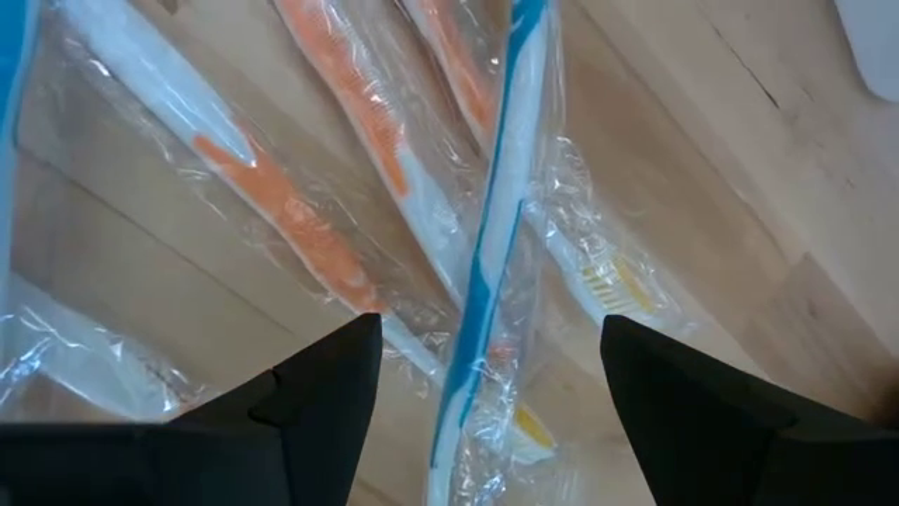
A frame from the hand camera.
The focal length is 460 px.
Along the approach axis only, how far from the fingertips to the blue toothbrush seen at [490, 224]? Report lengths in millimeters.
11
on the wrist cam picture how far up or down is the blue toothbrush seen at [490, 224] from where the fingers aim
Report lengths in millimeters.
up 24
